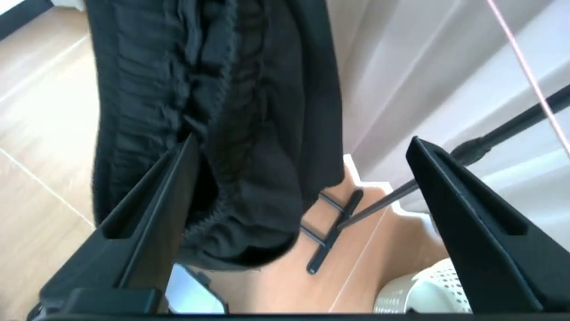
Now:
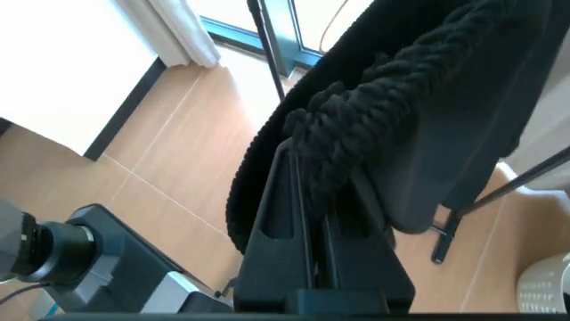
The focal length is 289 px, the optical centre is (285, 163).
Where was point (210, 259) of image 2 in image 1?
[60, 245]
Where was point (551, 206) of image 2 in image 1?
[418, 227]
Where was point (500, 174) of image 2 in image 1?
[383, 193]
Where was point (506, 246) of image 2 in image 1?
[374, 262]
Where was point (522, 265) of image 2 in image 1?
[384, 280]
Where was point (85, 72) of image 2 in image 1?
out of view
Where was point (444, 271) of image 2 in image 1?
[316, 281]
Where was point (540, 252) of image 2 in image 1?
[400, 270]
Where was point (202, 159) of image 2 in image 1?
[78, 123]
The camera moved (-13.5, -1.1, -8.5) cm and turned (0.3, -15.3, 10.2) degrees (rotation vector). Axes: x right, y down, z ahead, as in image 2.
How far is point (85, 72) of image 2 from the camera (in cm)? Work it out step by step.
In image 1: out of view, so can't triangulate
Estimated depth ≈ 153.2 cm
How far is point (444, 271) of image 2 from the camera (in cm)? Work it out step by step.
In image 1: (316, 281)
Lens distortion: small
Without the rotation = (316, 281) rotated by (-0.3, 15.3, -10.2) degrees = (421, 277)
Shift in x = 421 - 444 = -23 px
Pixels from centre = 421 - 285 = 136 px
Depth = (focal length · move right - pixels from centre · move ahead) / shift = (289 · (-13.5) - 136 · (-8.5)) / (-23) = (-3901.5 - (-1156)) / (-23) = -2745.5 / (-23) = 119.4 cm
